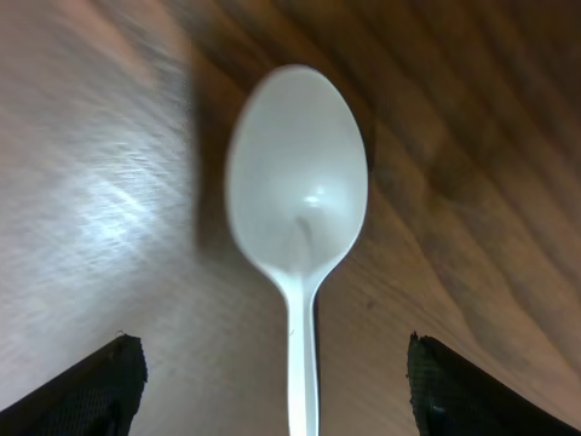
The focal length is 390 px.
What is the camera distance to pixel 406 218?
0.411 feet

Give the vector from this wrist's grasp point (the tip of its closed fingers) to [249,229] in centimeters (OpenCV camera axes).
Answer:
(-0.7, -3.0, 2.2)

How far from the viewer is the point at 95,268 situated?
4.82 inches

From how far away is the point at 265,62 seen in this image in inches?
4.03

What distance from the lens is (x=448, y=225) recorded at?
5.04 inches

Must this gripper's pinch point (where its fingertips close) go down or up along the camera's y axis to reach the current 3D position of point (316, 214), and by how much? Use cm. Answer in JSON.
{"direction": "up", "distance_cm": 3.5}

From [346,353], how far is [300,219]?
6.0 cm

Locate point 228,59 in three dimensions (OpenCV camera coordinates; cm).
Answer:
(-1.6, -4.1, 10.1)

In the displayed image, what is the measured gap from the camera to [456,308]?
0.466 ft

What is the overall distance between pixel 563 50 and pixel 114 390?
0.140 meters

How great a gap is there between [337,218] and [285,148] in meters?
0.026

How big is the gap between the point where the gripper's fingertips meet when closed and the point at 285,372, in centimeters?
5.8

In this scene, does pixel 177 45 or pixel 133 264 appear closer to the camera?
pixel 177 45

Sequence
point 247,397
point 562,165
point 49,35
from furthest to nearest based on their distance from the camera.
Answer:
point 247,397 > point 562,165 > point 49,35

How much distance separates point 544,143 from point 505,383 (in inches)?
3.85

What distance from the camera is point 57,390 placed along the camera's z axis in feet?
0.208

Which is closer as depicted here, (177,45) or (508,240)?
(177,45)

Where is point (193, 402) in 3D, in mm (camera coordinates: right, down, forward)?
(-38, 72, 150)

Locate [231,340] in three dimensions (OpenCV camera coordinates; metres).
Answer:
(-0.021, 0.044, 0.139)

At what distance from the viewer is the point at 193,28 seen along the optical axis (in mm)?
98

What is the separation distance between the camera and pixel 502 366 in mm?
156

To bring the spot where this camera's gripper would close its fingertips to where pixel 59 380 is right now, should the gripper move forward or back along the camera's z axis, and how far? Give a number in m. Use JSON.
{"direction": "back", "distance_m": 0.028}

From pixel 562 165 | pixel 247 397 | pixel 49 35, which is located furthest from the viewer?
pixel 247 397

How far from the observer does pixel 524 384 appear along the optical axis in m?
0.161

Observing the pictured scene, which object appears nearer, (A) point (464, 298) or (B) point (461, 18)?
(B) point (461, 18)

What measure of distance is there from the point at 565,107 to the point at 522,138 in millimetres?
14

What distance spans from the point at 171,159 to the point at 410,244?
0.079 meters
